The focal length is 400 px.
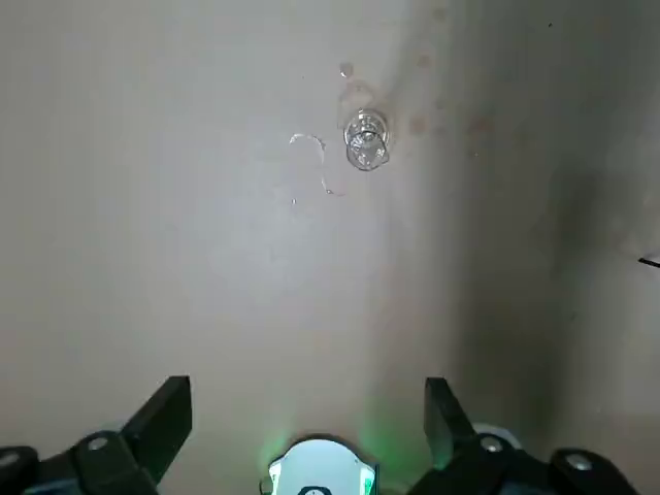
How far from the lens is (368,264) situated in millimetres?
588

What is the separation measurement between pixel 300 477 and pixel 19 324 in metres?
0.537

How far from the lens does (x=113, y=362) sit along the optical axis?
68.2 centimetres

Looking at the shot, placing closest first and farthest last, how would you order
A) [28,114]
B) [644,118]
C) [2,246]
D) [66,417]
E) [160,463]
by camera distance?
[160,463]
[644,118]
[28,114]
[2,246]
[66,417]

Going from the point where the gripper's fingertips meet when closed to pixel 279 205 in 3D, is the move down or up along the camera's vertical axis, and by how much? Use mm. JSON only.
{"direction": "up", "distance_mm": 118}

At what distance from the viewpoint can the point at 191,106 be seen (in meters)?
0.529

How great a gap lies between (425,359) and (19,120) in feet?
2.256

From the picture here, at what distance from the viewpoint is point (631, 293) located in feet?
1.882

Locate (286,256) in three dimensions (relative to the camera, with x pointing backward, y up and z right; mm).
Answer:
(-593, -5, -67)

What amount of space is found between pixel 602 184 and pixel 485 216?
0.155m

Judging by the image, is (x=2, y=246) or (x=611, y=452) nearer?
(x=2, y=246)

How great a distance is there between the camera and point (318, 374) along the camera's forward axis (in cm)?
66.0

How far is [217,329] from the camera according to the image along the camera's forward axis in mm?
645

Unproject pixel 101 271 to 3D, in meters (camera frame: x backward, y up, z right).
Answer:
(-0.624, -0.029, -0.361)

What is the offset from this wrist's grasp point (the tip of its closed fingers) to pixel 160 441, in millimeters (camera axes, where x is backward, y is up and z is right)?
(39, -5, -42)

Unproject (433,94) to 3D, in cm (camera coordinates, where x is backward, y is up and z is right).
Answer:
(-50.4, 20.1, 12.9)

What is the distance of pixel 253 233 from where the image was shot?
0.584 meters

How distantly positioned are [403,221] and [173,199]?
0.330 metres

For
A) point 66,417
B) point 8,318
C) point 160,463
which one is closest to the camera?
point 160,463

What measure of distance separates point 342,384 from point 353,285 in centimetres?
18.1

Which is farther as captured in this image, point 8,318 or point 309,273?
point 8,318

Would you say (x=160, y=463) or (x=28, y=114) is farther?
(x=28, y=114)

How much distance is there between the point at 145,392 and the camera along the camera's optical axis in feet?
2.293

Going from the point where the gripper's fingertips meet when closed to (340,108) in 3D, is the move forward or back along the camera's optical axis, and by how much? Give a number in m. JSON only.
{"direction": "forward", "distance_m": 0.361}

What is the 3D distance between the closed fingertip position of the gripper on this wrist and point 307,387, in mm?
544

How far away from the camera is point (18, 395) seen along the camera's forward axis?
0.722 m

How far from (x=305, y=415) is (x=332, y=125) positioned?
0.480 meters
